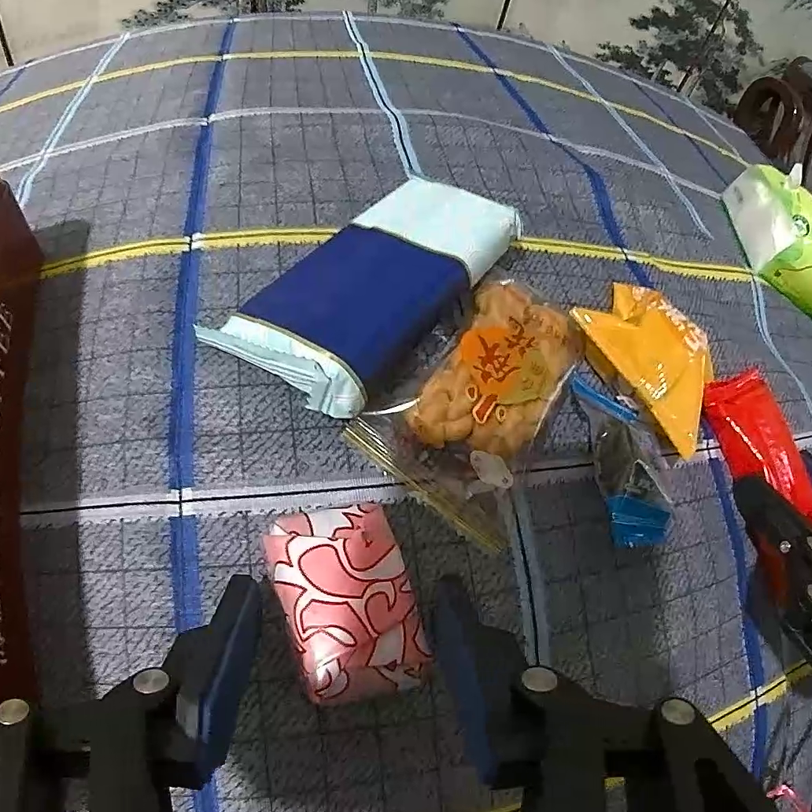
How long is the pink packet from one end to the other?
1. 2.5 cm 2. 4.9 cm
2
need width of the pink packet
3.2 cm
